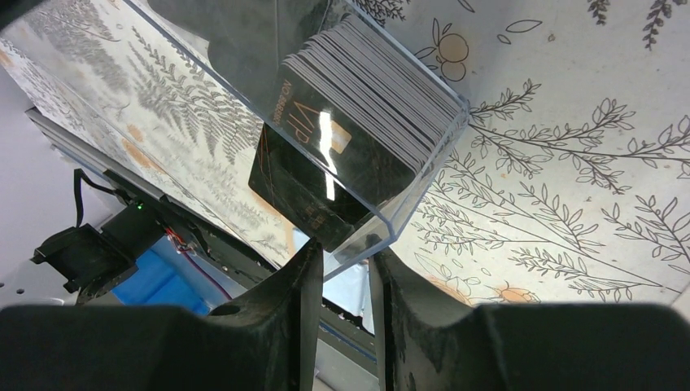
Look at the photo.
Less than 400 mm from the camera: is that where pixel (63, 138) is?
no
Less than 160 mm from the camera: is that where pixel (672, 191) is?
yes
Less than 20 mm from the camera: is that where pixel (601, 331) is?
no
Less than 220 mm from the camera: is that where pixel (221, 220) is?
no
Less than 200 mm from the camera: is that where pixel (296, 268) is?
yes
